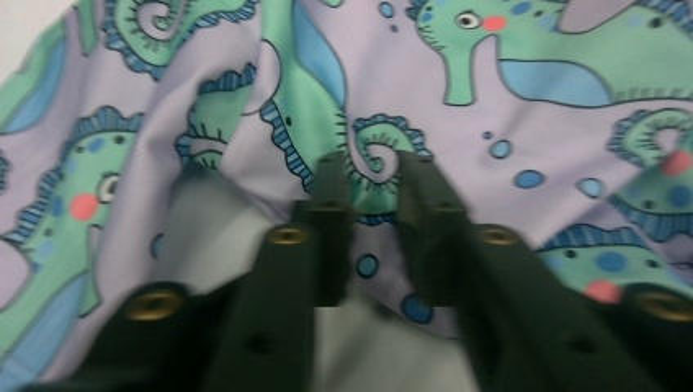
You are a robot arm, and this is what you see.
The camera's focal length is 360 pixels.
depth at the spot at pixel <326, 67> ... 6 inches
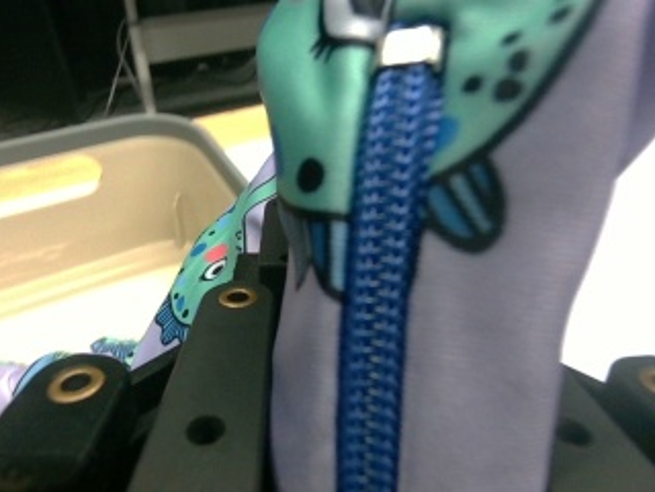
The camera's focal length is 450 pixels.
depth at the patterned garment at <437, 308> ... 2 inches
